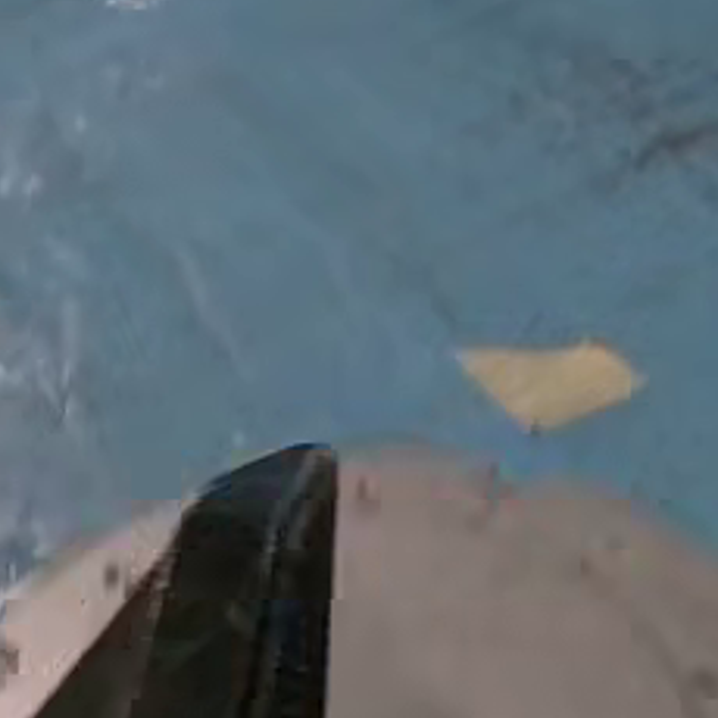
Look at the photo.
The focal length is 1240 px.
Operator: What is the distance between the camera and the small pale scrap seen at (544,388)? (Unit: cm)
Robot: That's 22.6 cm.
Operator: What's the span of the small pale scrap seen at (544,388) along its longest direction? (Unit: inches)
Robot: I'd say 1.1 in.
